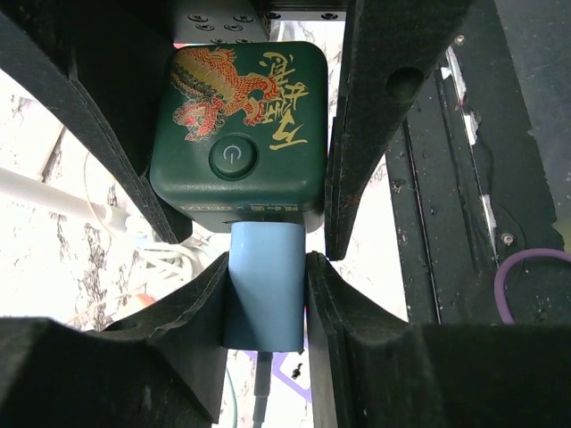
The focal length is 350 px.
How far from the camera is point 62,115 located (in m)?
0.094

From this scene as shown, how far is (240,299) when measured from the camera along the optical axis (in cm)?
11.3

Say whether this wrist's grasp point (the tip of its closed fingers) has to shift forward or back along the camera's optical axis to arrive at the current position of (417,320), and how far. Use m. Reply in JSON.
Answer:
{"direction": "forward", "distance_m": 0.209}

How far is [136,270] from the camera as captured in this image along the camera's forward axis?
0.458 meters

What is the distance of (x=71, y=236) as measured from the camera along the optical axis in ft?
1.641

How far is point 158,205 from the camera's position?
0.398 feet

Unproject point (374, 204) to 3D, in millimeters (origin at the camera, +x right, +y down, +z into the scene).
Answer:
(97, -15, 395)

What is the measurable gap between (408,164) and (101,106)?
0.362m

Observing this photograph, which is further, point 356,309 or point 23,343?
point 356,309

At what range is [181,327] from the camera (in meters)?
0.073

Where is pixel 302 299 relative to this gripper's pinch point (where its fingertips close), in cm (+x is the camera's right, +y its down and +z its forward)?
(1.1, 0.8, -3.3)

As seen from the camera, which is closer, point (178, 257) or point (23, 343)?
point (23, 343)

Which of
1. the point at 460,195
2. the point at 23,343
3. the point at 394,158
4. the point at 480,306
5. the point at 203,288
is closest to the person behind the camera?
the point at 23,343

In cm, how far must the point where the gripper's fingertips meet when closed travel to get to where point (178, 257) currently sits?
27.2

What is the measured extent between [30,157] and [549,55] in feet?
2.393

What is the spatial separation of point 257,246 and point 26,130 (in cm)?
64.7

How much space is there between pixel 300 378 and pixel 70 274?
1.172ft

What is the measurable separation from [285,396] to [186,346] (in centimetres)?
34.0

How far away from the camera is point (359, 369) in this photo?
5.4 cm

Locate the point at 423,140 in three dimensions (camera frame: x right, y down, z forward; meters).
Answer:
(0.155, -0.089, 0.399)

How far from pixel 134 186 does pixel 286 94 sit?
0.190ft

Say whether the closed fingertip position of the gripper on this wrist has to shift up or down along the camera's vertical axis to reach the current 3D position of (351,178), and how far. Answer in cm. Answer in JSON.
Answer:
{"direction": "up", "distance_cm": 3.0}

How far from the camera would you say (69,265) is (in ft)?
1.607

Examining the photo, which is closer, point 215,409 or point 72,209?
point 215,409

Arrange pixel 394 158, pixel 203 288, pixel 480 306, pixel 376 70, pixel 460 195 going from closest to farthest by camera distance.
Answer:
pixel 376 70, pixel 203 288, pixel 480 306, pixel 460 195, pixel 394 158

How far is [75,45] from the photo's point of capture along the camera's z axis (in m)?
0.083

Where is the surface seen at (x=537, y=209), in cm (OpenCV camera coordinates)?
(25.1, -0.8, 34.8)
